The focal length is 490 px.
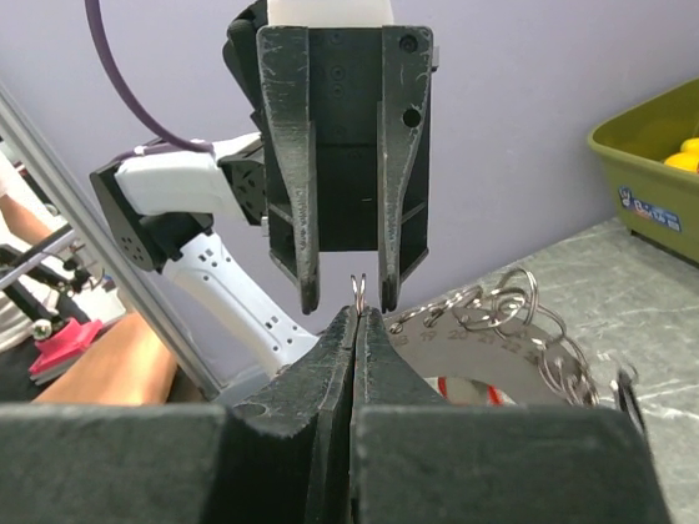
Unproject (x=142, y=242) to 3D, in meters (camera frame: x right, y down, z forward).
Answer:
(-0.213, -0.020, 0.517)

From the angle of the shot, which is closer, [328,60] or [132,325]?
[328,60]

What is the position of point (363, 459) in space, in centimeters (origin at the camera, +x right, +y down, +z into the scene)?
(0.1, 1.3, 3.2)

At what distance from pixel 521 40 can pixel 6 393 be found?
4.582ft

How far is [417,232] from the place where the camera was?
0.763 feet

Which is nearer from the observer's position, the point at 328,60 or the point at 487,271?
the point at 328,60

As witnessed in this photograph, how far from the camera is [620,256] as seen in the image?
72.7 centimetres

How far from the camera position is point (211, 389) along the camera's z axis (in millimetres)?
899

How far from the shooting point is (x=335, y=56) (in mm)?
212

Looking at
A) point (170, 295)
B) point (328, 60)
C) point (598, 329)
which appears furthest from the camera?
point (170, 295)

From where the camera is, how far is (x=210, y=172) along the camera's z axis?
399mm

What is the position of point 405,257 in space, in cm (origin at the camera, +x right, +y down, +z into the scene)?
(2.5, -0.2, 21.9)

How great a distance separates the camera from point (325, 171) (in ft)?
0.748

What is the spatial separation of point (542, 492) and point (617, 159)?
0.739 metres

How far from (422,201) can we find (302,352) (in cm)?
37.4

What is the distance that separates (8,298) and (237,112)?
0.974 metres

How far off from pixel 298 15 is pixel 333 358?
0.182m

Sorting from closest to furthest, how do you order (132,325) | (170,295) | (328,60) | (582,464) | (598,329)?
1. (582,464)
2. (328,60)
3. (598,329)
4. (170,295)
5. (132,325)

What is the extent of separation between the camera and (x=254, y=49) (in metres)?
0.287

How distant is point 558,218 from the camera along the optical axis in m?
0.855

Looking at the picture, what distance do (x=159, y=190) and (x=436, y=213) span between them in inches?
19.29

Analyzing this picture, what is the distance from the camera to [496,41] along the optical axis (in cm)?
73.0

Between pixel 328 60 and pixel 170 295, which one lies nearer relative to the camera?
pixel 328 60
